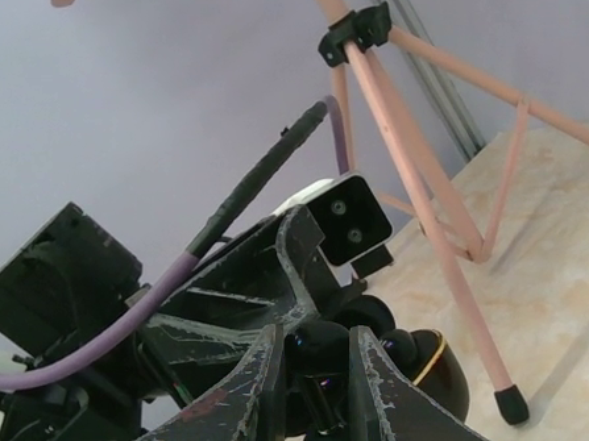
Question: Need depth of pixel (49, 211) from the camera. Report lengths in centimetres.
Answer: 64.5cm

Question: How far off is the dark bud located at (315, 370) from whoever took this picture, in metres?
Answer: 0.143m

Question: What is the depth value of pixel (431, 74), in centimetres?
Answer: 83.9cm

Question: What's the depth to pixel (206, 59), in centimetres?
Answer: 71.1cm

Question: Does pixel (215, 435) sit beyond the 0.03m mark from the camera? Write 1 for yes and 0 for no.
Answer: 1

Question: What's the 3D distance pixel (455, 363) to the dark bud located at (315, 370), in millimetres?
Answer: 47mm

